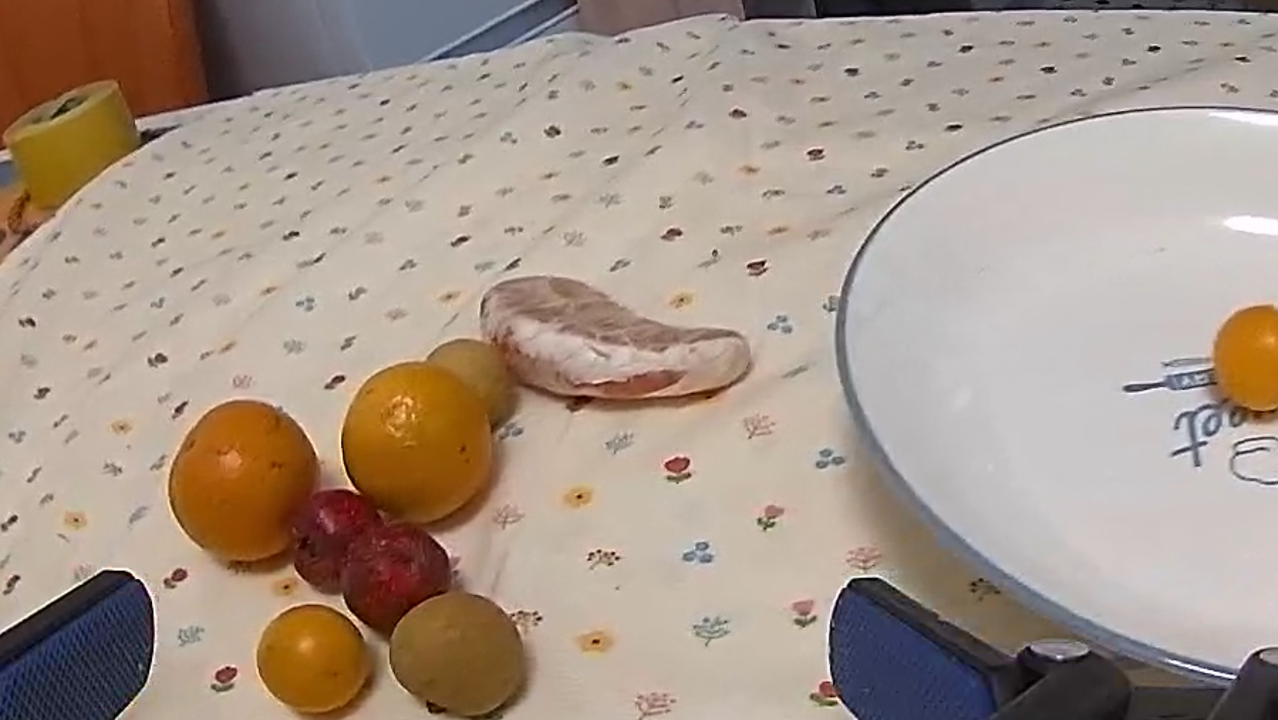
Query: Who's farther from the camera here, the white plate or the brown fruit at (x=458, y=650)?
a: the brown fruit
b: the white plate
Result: b
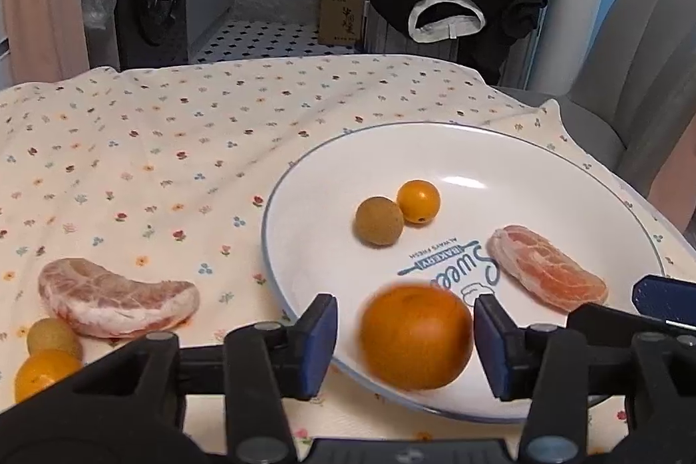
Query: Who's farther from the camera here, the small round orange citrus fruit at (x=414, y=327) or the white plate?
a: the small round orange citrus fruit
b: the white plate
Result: b
